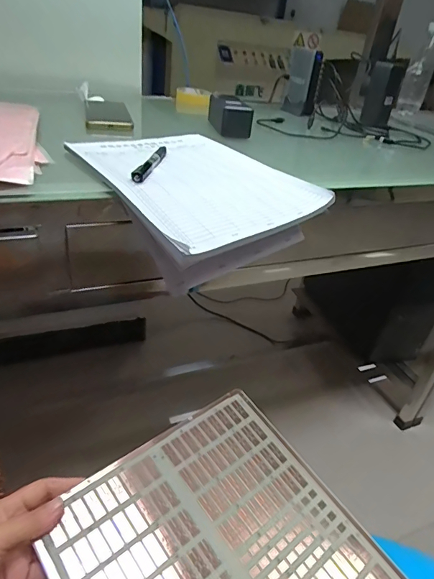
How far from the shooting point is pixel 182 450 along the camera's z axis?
410 millimetres

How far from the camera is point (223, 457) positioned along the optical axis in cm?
41.1

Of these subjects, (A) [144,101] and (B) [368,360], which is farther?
(B) [368,360]

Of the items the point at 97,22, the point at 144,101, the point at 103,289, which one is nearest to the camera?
the point at 103,289

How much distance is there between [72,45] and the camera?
2.971 ft

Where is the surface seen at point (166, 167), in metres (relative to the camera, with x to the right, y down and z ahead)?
(-0.066, -0.160, 0.547)

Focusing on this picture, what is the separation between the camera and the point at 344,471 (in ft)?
2.737

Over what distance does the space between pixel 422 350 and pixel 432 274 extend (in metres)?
0.244

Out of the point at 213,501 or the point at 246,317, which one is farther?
the point at 246,317

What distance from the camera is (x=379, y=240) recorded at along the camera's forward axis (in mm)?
704

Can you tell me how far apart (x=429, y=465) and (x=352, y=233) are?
789 mm

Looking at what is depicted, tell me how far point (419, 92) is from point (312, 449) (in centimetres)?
103.7

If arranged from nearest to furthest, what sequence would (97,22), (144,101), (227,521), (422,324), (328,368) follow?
(227,521) → (97,22) → (144,101) → (422,324) → (328,368)

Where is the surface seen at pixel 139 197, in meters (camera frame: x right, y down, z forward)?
(-0.085, -0.101, 0.462)

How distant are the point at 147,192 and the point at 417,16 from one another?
105.2cm

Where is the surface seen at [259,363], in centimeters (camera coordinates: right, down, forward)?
(12.7, 22.1, 121.6)

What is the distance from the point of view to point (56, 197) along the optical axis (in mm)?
460

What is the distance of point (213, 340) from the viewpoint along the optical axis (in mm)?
1451

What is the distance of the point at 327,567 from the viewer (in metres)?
0.355

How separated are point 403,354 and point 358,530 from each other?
35.96 inches

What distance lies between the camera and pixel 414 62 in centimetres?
115.3

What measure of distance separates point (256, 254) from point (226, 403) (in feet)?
0.569

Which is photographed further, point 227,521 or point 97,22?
point 97,22
